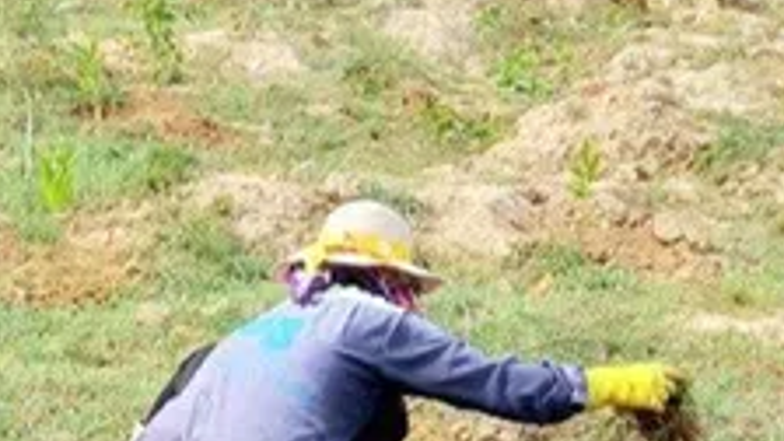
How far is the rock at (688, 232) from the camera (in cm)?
736.3
